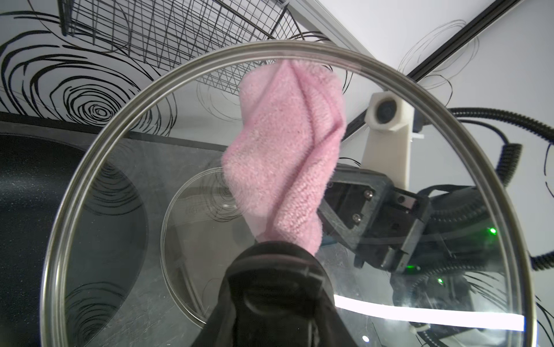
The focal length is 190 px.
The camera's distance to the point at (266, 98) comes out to 0.131 m.
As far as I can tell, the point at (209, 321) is 0.065 m from the camera.
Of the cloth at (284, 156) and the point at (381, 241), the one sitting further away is the point at (381, 241).
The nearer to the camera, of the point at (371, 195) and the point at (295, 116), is the point at (295, 116).
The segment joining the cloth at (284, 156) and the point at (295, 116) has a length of 0.025 m.
